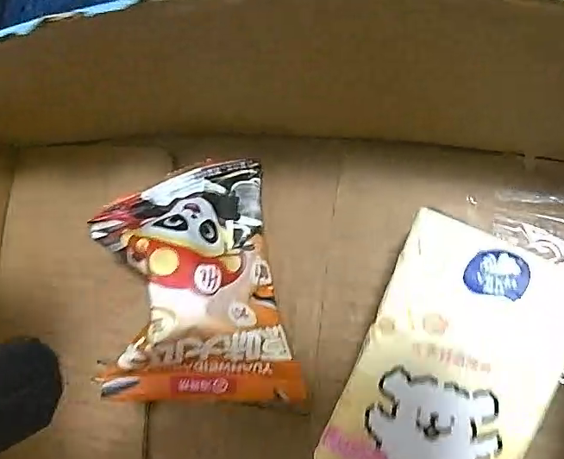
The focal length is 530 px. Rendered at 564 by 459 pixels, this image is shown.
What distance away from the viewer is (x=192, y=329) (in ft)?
0.658

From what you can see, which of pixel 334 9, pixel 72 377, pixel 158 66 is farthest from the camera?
pixel 72 377

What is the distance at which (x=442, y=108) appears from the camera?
0.180 metres

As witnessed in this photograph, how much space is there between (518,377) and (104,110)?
20.2 centimetres

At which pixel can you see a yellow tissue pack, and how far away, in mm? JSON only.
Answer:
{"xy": [454, 368], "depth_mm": 153}

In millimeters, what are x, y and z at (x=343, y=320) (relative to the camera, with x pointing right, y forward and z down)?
(25, 213, 37)

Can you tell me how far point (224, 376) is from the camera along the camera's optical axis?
19.9cm

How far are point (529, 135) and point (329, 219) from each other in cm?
8.8

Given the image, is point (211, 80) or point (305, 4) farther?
point (211, 80)

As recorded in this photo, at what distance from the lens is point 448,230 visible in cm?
16.0

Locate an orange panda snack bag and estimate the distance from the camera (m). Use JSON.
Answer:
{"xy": [202, 298], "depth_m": 0.205}

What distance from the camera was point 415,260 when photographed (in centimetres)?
16.2

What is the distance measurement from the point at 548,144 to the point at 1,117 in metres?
0.254

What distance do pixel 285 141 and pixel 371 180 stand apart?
0.044 meters

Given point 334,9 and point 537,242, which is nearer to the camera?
point 334,9

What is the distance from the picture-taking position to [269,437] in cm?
21.6

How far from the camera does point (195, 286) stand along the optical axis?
205mm

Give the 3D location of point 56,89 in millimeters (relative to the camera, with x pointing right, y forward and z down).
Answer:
(-98, 211, -63)

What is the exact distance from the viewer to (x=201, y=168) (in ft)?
0.743
